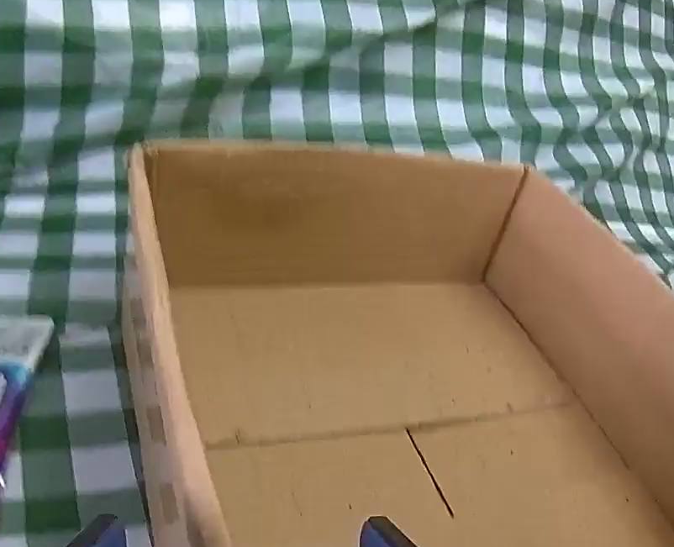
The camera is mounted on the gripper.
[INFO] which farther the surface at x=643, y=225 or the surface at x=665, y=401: the surface at x=643, y=225
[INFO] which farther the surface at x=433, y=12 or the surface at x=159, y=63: the surface at x=433, y=12
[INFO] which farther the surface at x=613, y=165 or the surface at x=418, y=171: the surface at x=613, y=165
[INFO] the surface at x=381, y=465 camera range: 31.9 centimetres
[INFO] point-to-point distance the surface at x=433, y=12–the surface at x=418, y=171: 30.5 centimetres
